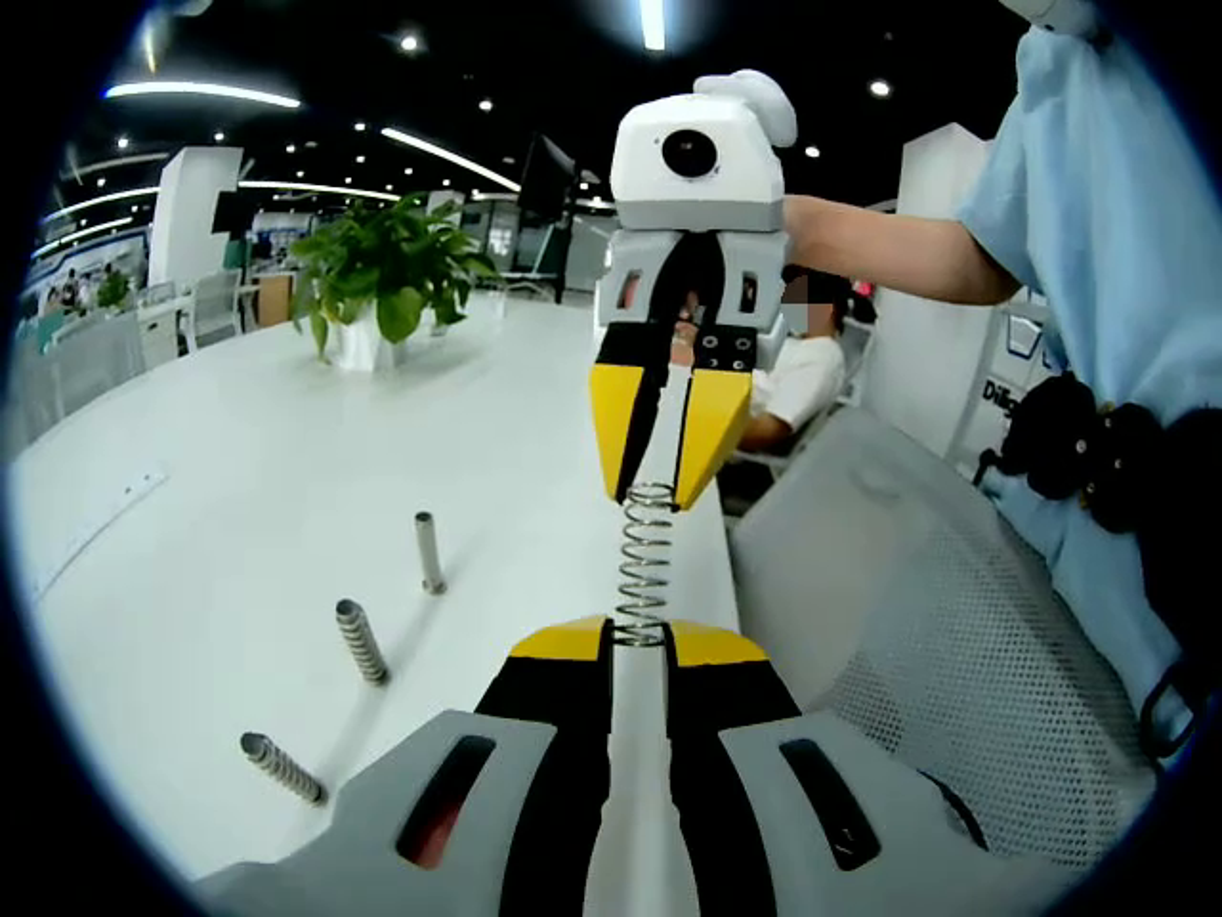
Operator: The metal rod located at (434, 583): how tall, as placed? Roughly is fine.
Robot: About 0.06 metres
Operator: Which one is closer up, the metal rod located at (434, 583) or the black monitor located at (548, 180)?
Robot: The metal rod
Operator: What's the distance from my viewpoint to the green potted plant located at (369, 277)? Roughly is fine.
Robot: About 0.46 metres
